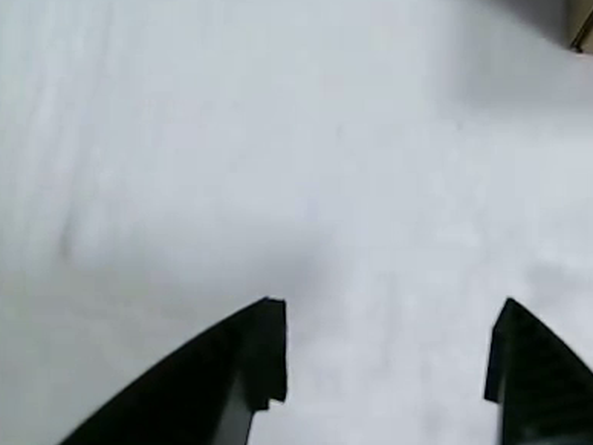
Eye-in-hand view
the surface at 205,246–the surface at 547,300 distance - 8.9 centimetres
the surface at 547,300 depth estimate - 17.4 centimetres
3D dist the surface at 381,294 to the surface at 161,57 - 9.2 centimetres
sensor-to-surface at 205,246 distance - 18.1 centimetres
the surface at 185,294 z distance from camera - 17.8 centimetres
